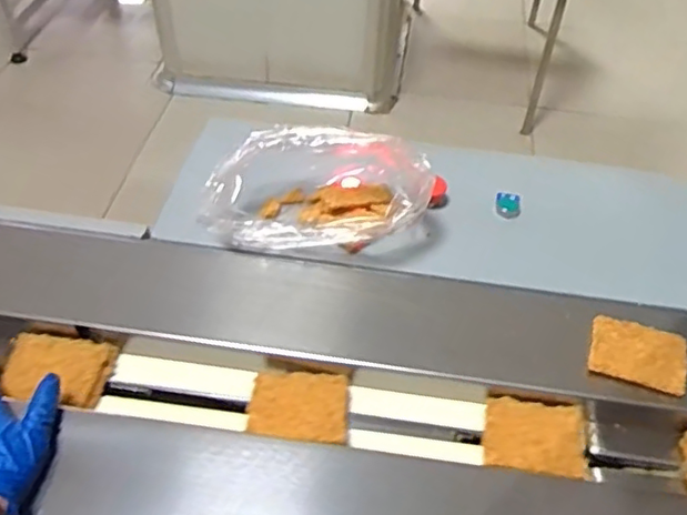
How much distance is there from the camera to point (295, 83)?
231.0cm

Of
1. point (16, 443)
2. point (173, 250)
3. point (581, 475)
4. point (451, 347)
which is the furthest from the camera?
point (173, 250)

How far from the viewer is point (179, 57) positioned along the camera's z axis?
7.419ft

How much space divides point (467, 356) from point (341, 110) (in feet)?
5.689

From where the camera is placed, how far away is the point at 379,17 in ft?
6.832

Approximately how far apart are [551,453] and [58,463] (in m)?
0.438

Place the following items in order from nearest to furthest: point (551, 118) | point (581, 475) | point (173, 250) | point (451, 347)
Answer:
1. point (581, 475)
2. point (451, 347)
3. point (173, 250)
4. point (551, 118)

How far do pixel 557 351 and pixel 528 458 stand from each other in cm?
12.1

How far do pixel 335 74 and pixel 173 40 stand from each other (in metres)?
0.543

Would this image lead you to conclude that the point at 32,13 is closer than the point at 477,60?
No

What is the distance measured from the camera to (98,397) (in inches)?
25.63

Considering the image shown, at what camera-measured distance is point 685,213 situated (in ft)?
2.846

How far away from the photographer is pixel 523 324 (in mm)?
685

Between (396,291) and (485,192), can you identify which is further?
(485,192)

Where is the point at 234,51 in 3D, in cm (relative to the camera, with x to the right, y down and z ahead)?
(-35.7, -67.7, 223.9)

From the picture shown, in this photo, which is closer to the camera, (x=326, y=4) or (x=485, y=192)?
(x=485, y=192)

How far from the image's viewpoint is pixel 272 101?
2344 mm

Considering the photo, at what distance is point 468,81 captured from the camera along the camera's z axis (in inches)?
88.50

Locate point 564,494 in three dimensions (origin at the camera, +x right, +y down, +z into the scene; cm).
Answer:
(32.7, 35.1, 98.6)

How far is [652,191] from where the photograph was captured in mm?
896

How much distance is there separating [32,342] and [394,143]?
0.428m

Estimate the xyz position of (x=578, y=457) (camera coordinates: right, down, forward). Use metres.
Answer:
(0.213, 0.181, 0.601)

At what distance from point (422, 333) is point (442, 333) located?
0.021 meters
